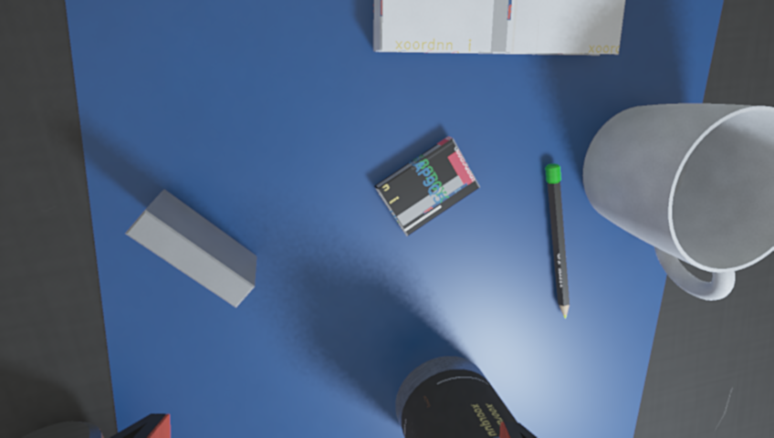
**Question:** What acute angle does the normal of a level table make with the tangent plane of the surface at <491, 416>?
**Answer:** approximately 0°

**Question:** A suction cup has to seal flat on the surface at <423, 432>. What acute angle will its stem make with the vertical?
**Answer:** approximately 90°

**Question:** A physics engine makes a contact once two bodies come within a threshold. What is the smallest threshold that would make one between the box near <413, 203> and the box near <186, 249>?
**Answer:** approximately 75 mm

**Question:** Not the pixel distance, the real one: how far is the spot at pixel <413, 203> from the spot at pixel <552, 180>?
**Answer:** approximately 86 mm

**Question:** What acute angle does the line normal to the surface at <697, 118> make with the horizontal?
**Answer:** approximately 1°

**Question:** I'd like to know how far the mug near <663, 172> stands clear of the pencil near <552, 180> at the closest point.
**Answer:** approximately 17 mm

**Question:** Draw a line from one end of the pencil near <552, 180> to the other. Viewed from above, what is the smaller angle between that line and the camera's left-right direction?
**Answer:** approximately 79°

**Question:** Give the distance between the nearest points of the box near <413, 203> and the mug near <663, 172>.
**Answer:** approximately 69 mm

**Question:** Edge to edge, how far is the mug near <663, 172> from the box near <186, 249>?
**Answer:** approximately 195 mm

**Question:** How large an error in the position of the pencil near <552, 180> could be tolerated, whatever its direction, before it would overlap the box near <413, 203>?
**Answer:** approximately 43 mm

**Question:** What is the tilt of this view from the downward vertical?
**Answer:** approximately 20°

